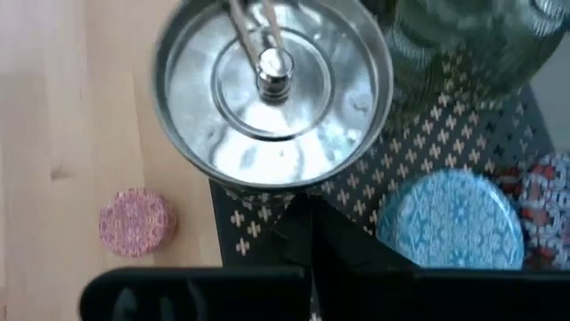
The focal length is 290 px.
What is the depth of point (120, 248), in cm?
25.5
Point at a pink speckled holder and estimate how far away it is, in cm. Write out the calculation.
Pixel: (137, 223)
Endpoints: (138, 188), (138, 256)
Apparent span = 256 − 188 = 68 px
Real span ≈ 6.0 cm
Distance from the camera = focal length × real span ÷ apparent span = 290 × 6.0 ÷ 68 = 25.6 cm
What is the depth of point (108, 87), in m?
0.320
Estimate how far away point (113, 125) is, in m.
0.313
